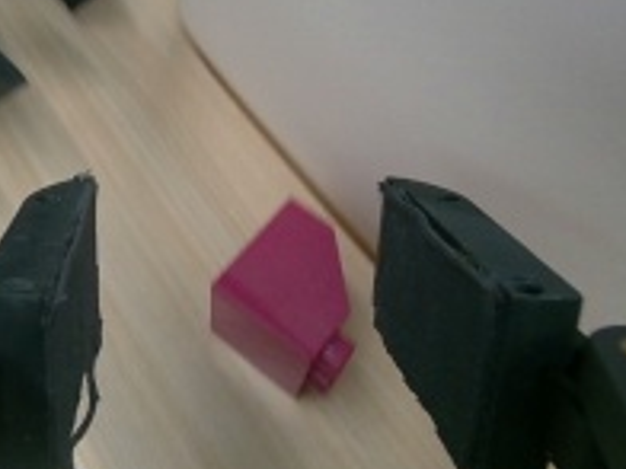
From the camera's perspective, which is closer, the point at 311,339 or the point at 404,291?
the point at 404,291

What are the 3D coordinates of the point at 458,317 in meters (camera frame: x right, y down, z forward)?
(0.016, 0.009, 0.082)

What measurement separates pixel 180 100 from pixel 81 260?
6.13 inches

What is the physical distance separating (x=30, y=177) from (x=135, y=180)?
33 mm

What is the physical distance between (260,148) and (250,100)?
0.02 metres

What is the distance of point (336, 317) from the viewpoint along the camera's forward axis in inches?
6.41

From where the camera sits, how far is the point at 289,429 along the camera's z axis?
0.594ft

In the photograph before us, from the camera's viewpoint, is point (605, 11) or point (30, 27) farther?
point (30, 27)

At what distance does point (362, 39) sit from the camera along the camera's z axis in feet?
0.48

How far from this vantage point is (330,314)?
163 millimetres

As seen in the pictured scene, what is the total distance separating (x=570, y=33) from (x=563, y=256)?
0.03 m

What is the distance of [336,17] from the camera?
14.9 cm

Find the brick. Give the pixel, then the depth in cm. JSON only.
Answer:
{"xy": [282, 291], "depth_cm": 16.4}

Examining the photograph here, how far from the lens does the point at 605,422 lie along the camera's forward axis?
6.9cm

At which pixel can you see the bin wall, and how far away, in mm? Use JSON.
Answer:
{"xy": [538, 7], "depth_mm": 105}

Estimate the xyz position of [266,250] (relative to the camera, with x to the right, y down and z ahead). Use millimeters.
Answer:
(-12, 4, 168)

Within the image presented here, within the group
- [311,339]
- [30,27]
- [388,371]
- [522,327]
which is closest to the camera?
[522,327]

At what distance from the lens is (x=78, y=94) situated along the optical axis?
22.1cm

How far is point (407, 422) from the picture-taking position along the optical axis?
186 mm
